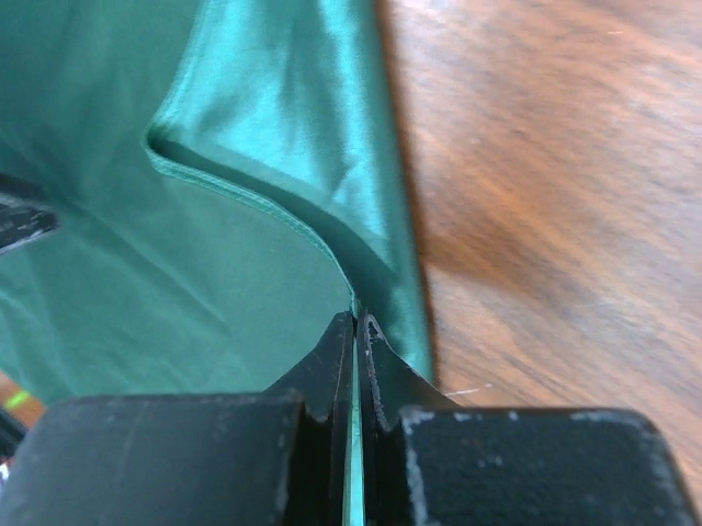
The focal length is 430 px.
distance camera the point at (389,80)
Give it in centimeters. 14.8 cm
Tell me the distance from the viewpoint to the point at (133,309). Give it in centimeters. 26.3 cm
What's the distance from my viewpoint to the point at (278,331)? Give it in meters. 0.217 m
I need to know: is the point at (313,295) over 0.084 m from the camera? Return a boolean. true
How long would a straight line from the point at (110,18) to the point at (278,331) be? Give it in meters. 0.156 m
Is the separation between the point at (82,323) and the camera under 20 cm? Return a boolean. false
